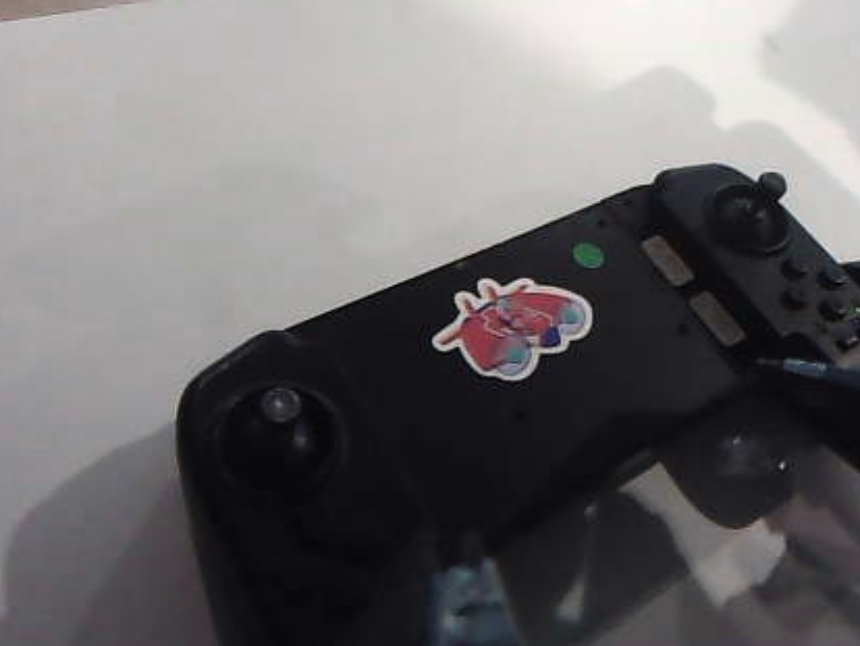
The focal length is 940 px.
Relative to my fingers, the grey knob at (279, 410) is on my left.
The grey knob at (279, 410) lies ahead of the gripper tips, along the gripper axis, by 12 centimetres.
The distance from the fingertips to the red sticker at (514, 325) is 20 centimetres.
